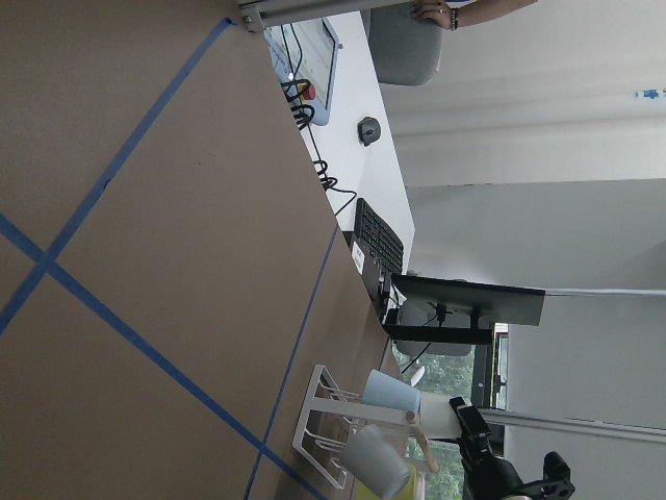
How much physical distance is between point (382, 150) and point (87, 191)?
3.790ft

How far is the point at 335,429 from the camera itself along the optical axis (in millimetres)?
863

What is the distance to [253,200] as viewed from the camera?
601mm

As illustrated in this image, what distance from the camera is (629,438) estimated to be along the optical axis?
1.20m

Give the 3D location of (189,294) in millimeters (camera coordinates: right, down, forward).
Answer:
(-146, 42, 493)

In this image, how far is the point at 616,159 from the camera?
2.20 meters

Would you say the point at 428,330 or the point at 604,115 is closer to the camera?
the point at 428,330

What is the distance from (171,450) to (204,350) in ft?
0.33

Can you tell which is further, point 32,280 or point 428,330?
point 428,330

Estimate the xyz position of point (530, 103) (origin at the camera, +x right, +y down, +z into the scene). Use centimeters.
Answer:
(99.5, -75.4, 244.8)

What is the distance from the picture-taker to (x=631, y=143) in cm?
222.3

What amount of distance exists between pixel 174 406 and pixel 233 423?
115 mm

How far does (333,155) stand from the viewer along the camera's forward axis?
110.6 centimetres

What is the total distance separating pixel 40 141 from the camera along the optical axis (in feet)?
1.12

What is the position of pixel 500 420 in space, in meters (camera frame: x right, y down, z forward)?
(0.450, 0.453, 1.308)

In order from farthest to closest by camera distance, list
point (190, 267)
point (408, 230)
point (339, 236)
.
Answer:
1. point (408, 230)
2. point (339, 236)
3. point (190, 267)

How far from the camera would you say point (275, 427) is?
66.3 centimetres

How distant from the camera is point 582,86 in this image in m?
2.42

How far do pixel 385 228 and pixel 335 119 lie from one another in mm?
428

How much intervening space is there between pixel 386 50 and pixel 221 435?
1426 mm

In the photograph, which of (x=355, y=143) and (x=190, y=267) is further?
(x=355, y=143)

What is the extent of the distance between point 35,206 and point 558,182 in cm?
229.7

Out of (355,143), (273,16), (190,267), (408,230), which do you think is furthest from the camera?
(408,230)
